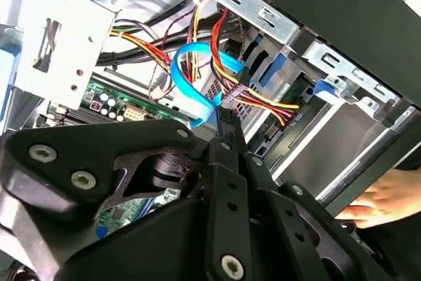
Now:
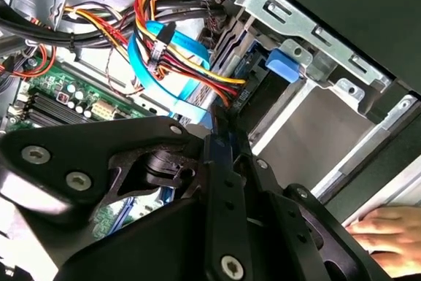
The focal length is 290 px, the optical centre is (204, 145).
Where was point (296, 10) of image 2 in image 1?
[343, 59]
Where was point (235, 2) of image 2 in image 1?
[302, 56]
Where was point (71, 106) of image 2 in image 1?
[105, 112]
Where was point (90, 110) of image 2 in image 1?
[122, 115]
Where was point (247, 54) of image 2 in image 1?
[294, 81]
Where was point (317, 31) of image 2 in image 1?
[355, 71]
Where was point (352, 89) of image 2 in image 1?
[370, 103]
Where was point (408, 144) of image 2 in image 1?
[408, 140]
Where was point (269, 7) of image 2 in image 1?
[325, 58]
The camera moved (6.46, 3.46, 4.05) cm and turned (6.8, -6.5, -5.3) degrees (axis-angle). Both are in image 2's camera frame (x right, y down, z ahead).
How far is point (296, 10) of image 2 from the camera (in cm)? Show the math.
Match in image 1: (343, 59)
Lens distortion: small
With the camera's turn undone = (343, 59) rotated by (-6.8, 6.5, 5.3) degrees = (388, 106)
Disparity in y = 106 - 10 = 96 px
Pixels from centre = 106 - 145 = -39 px
Depth = (focal length * move down - pixels from centre * move ahead) / disparity = (290 * 3.46 - (-39) * 4.05) / 96 = (1003.4 - (-157.95)) / 96 = 1161.35 / 96 = 12.1 cm
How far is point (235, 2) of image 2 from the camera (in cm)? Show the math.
Match in image 1: (302, 56)
Lens distortion: small
With the camera's turn undone = (302, 56) rotated by (-6.8, 6.5, 5.3) degrees = (343, 100)
Disparity in x = 343 - 235 = 108 px
Pixels from centre = 343 - 204 = 139 px
Depth = (focal length * move right - pixels from centre * move ahead) / disparity = (290 * 6.46 - 139 * 4.05) / 108 = (1873.4 - 562.95) / 108 = 1310.45 / 108 = 12.1 cm
